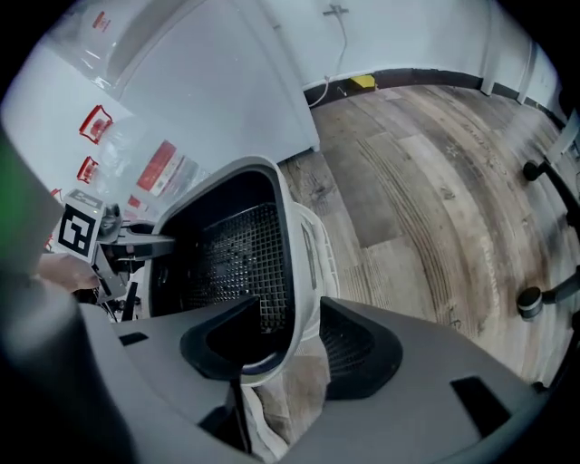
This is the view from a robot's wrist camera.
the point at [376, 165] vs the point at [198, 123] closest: The point at [198, 123].
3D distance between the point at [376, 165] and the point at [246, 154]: 31 cm.
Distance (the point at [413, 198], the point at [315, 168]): 23 cm.
